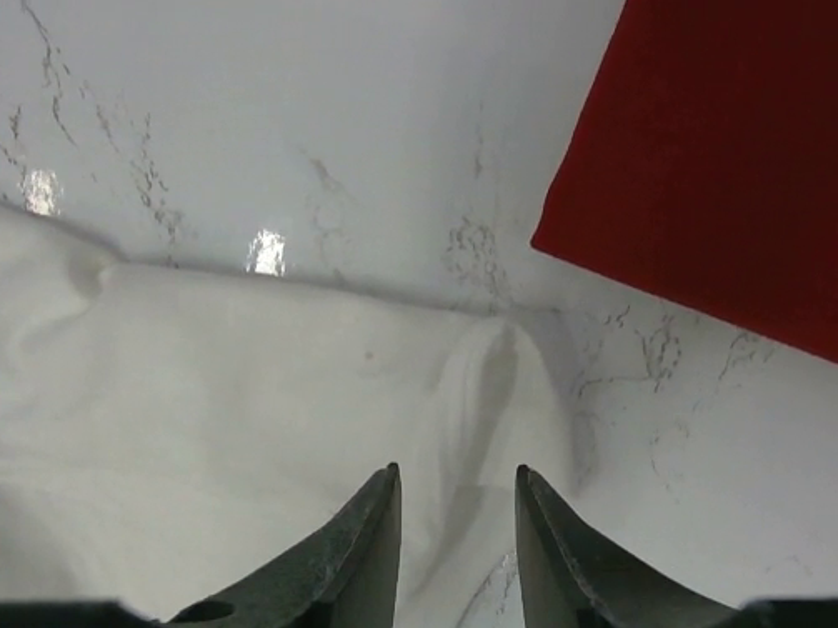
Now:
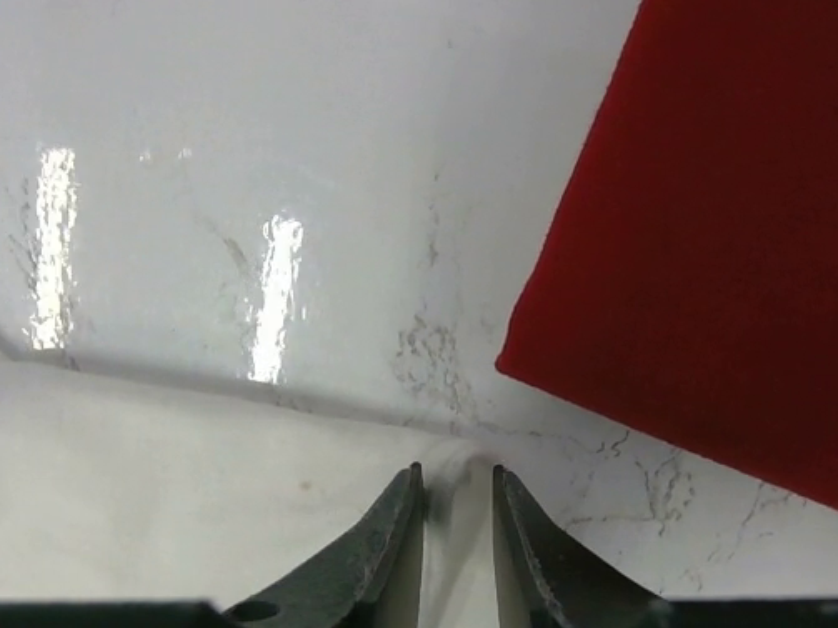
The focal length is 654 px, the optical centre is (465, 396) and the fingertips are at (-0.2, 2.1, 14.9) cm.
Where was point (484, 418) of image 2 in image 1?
[516, 299]
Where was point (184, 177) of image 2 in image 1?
[277, 115]
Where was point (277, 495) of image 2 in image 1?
[345, 365]
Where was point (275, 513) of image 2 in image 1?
[343, 380]
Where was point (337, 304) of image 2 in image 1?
[399, 209]
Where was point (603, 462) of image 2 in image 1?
[610, 332]
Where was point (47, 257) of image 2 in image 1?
[161, 178]
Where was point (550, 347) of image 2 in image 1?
[574, 224]
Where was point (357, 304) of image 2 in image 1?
[416, 209]
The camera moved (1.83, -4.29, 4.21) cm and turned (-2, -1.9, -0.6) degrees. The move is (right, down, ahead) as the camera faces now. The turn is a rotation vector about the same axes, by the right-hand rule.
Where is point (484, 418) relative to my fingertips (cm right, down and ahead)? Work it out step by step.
In image 1: (516, 299)
Lens distortion: small
With the camera's turn undone = (516, 299) rotated by (2, 1.9, 0.6) degrees = (539, 276)
Shift in y = 276 - 418 = -142 px
Pixels from centre = 276 - 396 = -120 px
Depth = (focal length × move down - pixels from centre × move ahead) / shift = (654 × (-4.29) - (-120) × 4.21) / (-142) = (-2805.66 - (-505.2)) / (-142) = -2300.46 / (-142) = 16.2 cm
Right of the camera = (x - centre x) × depth / focal length = (484 - 465) × 16.2 / 654 = 0.5 cm
Down from the camera = (y - centre y) × depth / focal length = (418 - 396) × 16.2 / 654 = 0.5 cm
From the fingertips = (right, down, depth) - fingertips = (0.5, 0.5, 16.2) - (-0.2, 2.1, 14.9) = (0.7, -1.6, 1.3) cm
Would closing now pinch that exact spot? no
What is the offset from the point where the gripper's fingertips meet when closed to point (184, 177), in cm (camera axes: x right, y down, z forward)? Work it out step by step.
In image 1: (277, 115)
Lens distortion: small
With the camera's turn undone = (277, 115) rotated by (2, 1.9, 0.6) degrees = (301, 88)
Shift in x = 301 - 184 = 117 px
Pixels from centre = 301 - 465 = -164 px
Depth = (focal length × move right - pixels from centre × move ahead) / shift = (654 × 1.83 - (-164) × 4.21) / 117 = (1196.82 - (-690.44)) / 117 = 1887.26 / 117 = 16.1 cm
Right of the camera = (x - centre x) × depth / focal length = (184 - 465) × 16.1 / 654 = -6.9 cm
Down from the camera = (y - centre y) × depth / focal length = (177 - 396) × 16.1 / 654 = -5.4 cm
From the fingertips = (right, down, depth) - fingertips = (-6.9, -5.4, 16.1) - (-0.2, 2.1, 14.9) = (-6.7, -7.5, 1.2) cm
Would closing now pinch that exact spot? no
